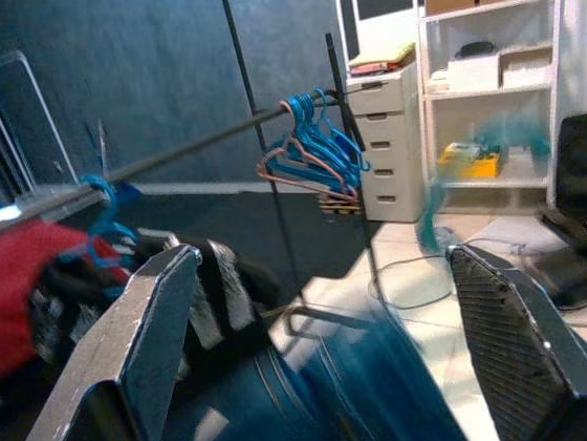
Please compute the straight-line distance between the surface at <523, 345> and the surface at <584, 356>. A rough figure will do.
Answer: 1cm
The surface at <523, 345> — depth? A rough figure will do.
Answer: 8cm
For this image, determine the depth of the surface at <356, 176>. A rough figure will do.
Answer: 89cm
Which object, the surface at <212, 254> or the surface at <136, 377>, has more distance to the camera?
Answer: the surface at <212, 254>
